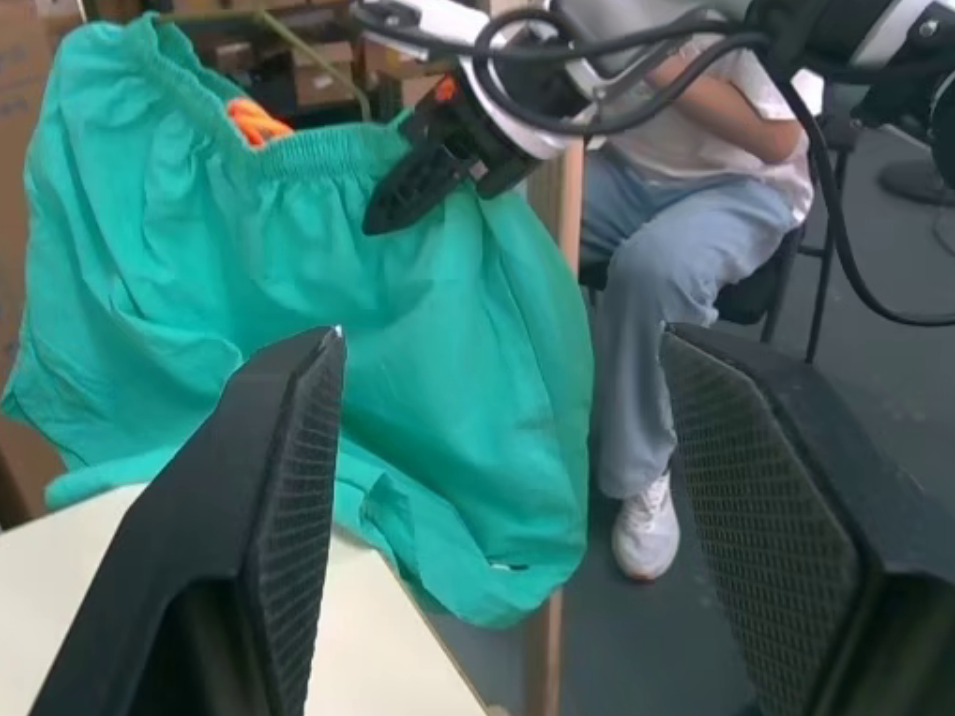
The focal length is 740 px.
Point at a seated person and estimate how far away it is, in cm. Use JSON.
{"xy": [687, 186], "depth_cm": 119.6}
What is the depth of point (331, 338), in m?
0.098
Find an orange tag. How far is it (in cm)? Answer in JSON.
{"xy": [259, 119], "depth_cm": 41.6}
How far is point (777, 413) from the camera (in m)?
0.073
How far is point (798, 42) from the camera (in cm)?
27.4
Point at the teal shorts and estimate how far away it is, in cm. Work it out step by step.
Position in the image: (314, 298)
Opposite edges: (27, 241), (590, 394)
Apparent size = √((590 − 27)² + (394 − 241)²) = 583 px
True size ≈ 34.0 cm
Distance from the camera = focal length × true size ÷ apparent size = 740 × 34.0 ÷ 583 = 43.2 cm
